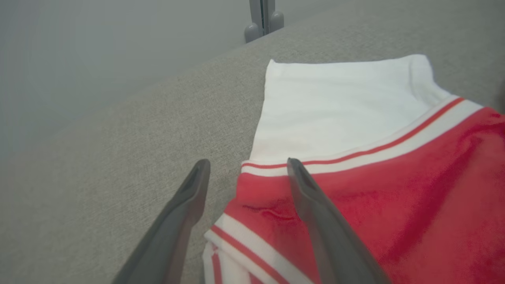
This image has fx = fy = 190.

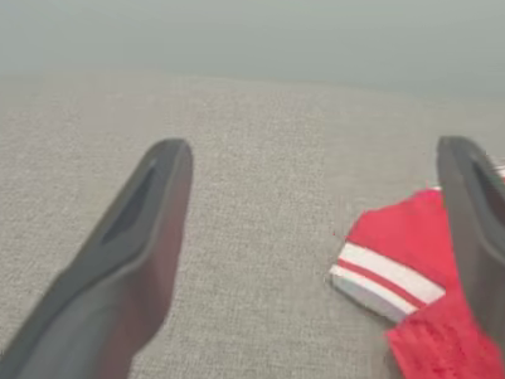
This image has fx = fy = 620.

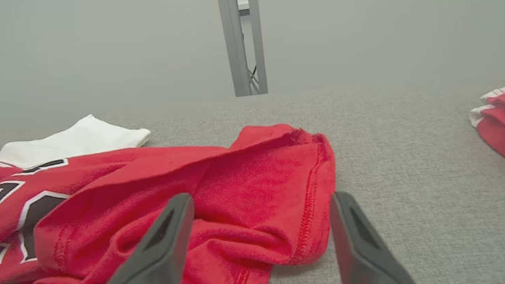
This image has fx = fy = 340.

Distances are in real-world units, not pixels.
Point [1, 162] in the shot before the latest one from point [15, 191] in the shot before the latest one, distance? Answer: 0.039 metres
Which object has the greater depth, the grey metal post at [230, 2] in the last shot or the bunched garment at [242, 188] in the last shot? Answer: The grey metal post
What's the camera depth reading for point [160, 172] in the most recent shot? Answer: 0.183 metres
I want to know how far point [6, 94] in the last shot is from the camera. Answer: 0.722 metres
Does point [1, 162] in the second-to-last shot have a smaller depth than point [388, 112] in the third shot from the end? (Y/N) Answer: N
